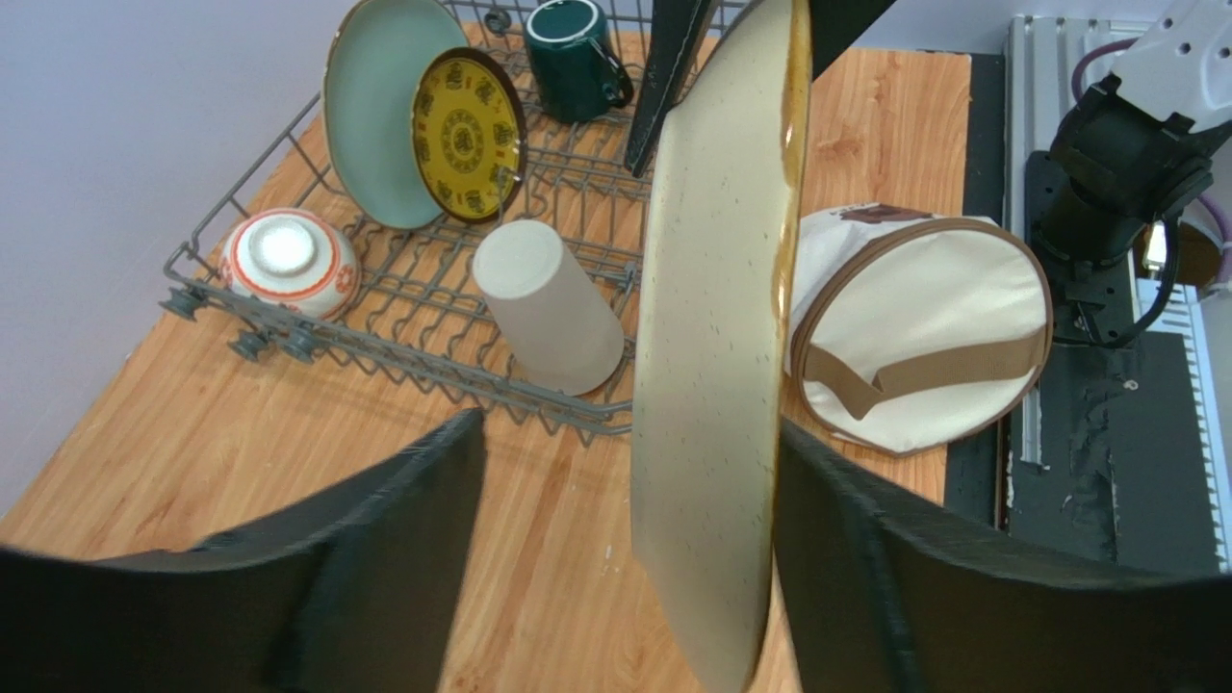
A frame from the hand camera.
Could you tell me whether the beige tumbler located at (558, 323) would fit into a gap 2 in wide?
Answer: No
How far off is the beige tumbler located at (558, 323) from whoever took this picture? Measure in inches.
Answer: That's 16.3 in.
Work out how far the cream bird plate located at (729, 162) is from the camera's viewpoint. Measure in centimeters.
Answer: I'd say 11.5 cm.
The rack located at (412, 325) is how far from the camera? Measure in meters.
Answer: Estimated at 0.552 m.
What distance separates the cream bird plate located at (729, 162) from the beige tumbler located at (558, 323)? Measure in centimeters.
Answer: That's roughly 30.5 cm.
